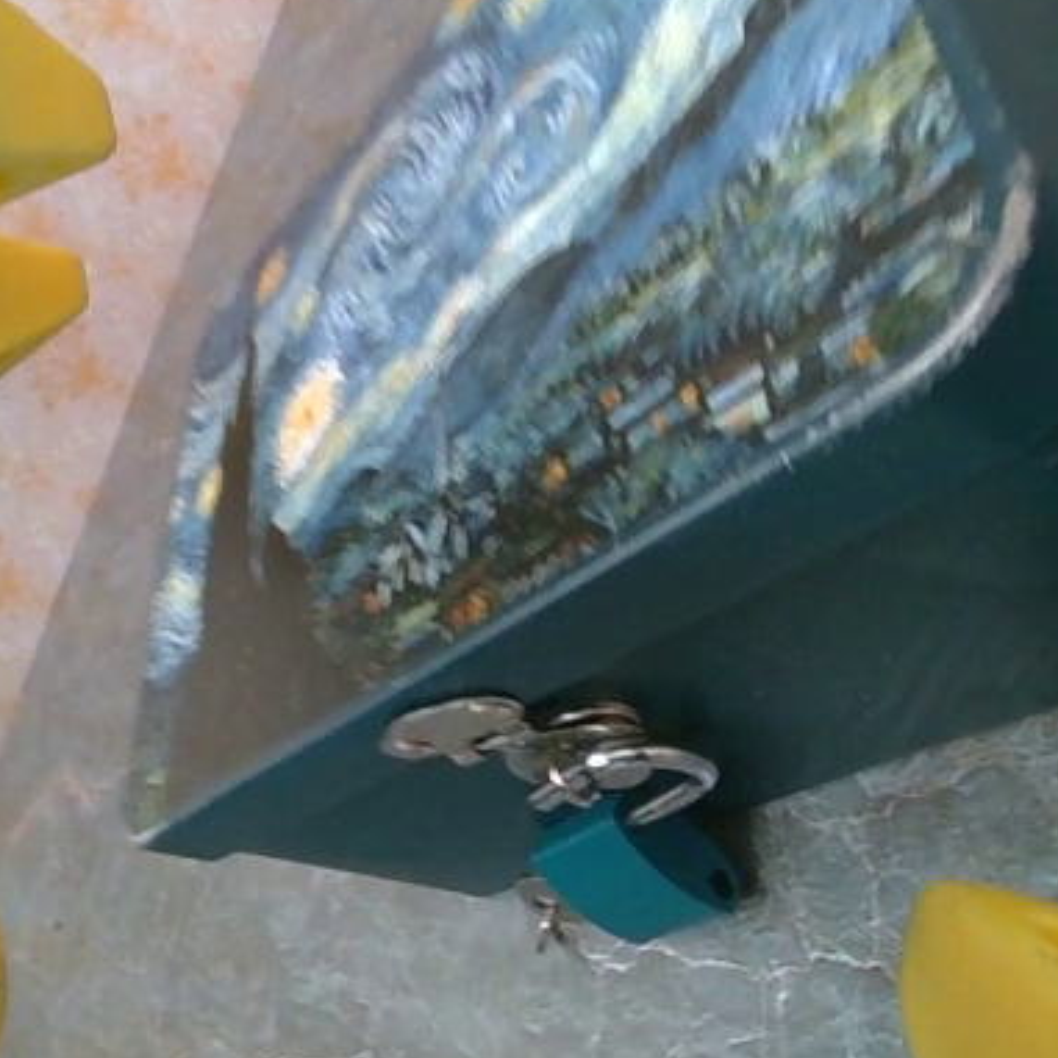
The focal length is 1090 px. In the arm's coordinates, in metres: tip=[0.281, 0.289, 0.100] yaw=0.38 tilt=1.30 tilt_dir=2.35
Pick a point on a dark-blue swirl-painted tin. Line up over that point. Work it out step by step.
Dark-blue swirl-painted tin: at (659, 234)
Where the gripper would land: (997, 1051)
Error right in the image ≈ 0.030 m, after correcting for the viewing angle (in raw pixels, the point is left of the landing spot)
Error up in the image ≈ 0.067 m
Image right, in the arm's axes = (cos(yaw), sin(yaw)) = (cos(0.38), sin(0.38)) = (0.929, 0.371)
Image up, in the arm's axes = (-sin(yaw), cos(yaw)) = (-0.371, 0.929)
Move = error right × image right + error up × image up = 0.030 × (0.929, 0.371) + 0.067 × (-0.371, 0.929) = (0.003, 0.073) m
Target = tip + move = (0.281, 0.289) + (0.003, 0.073) = (0.284, 0.362) m
Length of the move = √(0.003² + 0.073²) = 0.073 m
Lined up to begin with (within 0.02 m)? 0.073 ≥ 0.02, so no
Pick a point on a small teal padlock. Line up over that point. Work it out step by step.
Small teal padlock: at (631, 865)
Where the gripper would land: (997, 1051)
Error right in the image ≈ -0.036 m
Error up in the image ≈ 0.028 m
Image right, in the arm's axes = (cos(yaw), sin(yaw)) = (cos(0.38), sin(0.38)) = (0.929, 0.371)
Image up, in the arm's axes = (-sin(yaw), cos(yaw)) = (-0.371, 0.929)
Move = error right × image right + error up × image up = -0.036 × (0.929, 0.371) + 0.028 × (-0.371, 0.929) = (-0.044, 0.013) m
Target = tip + move = (0.281, 0.289) + (-0.044, 0.013) = (0.237, 0.302) m
Length of the move = √((-0.044)² + 0.013²) = 0.046 m
Lined up to begin with (within 0.02 m)? 0.046 ≥ 0.02, so no
